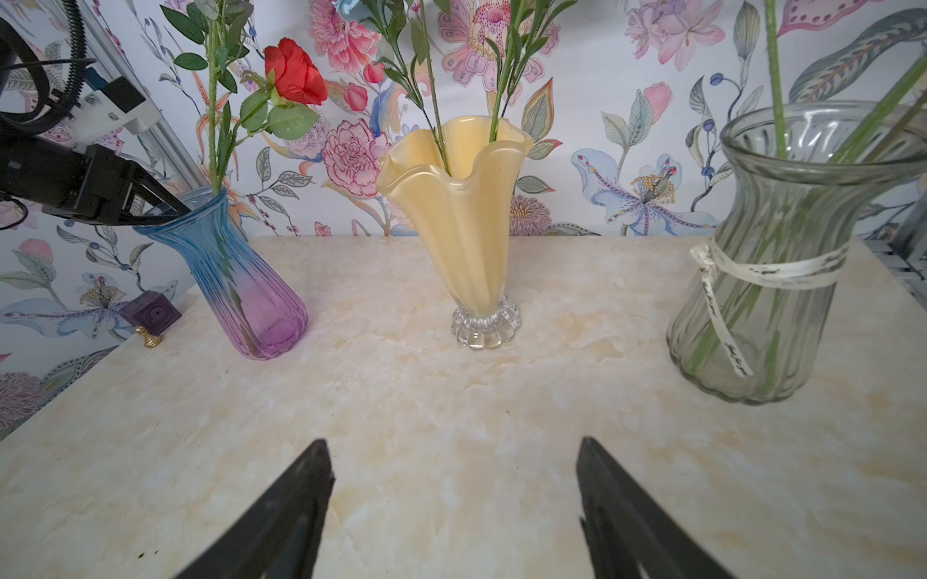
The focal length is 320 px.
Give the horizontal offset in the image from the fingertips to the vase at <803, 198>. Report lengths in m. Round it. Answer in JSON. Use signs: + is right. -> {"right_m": 0.21}
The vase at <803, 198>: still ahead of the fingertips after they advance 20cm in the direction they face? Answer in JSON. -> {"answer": false}
